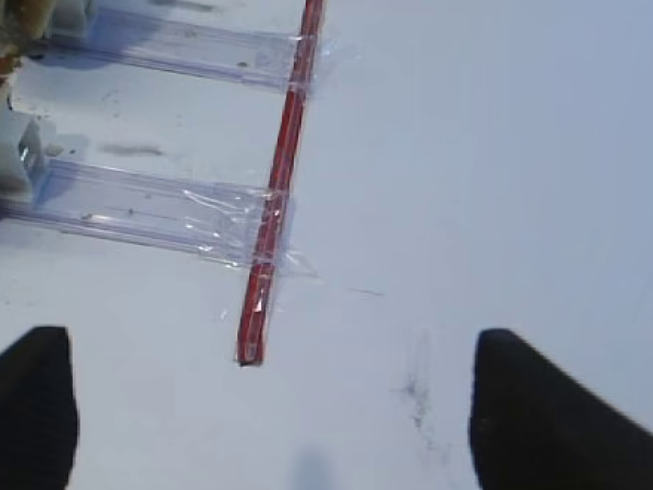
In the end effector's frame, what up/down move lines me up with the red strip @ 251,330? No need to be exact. It's 4 inches down in the gripper's frame.
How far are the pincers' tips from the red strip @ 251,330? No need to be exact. About 7 inches straight-line.
